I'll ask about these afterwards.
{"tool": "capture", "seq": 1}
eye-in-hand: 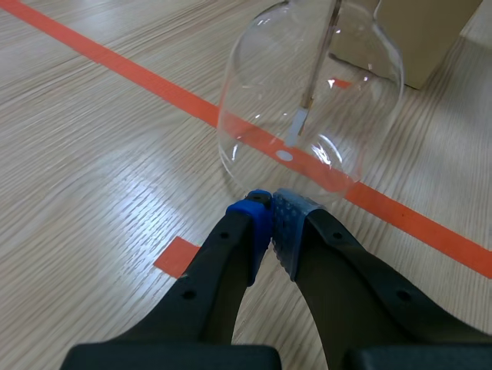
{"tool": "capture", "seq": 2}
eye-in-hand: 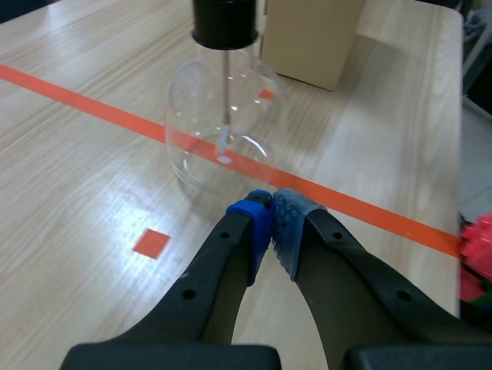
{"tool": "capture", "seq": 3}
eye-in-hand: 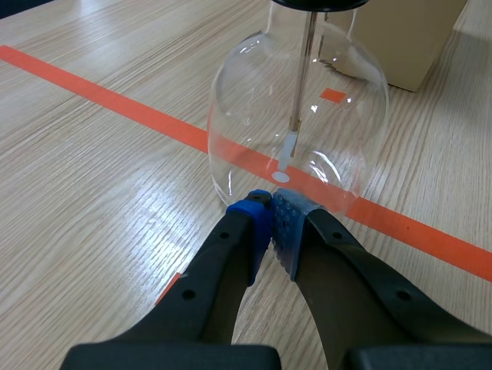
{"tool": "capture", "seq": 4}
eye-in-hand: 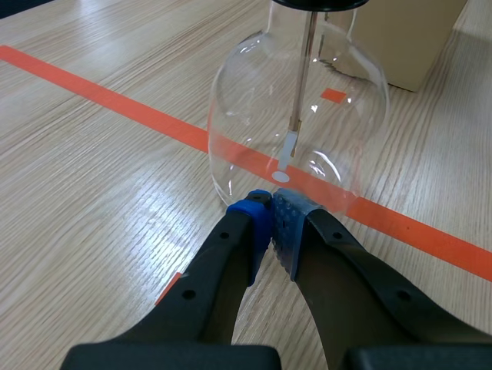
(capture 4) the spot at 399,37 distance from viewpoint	25.4 cm
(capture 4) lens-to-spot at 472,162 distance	22.2 cm
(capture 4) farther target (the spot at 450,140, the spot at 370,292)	The spot at 450,140
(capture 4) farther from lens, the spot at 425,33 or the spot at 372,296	The spot at 425,33
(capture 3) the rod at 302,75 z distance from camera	12.5 cm
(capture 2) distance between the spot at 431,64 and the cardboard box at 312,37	20.4 cm
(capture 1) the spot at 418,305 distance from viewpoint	7.7 cm
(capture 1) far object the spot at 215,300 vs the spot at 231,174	The spot at 231,174
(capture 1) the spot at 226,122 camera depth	21.9 cm
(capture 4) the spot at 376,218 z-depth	18.7 cm
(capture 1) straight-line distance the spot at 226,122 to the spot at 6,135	14.1 cm
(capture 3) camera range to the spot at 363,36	26.7 cm
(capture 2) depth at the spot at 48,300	18.8 cm
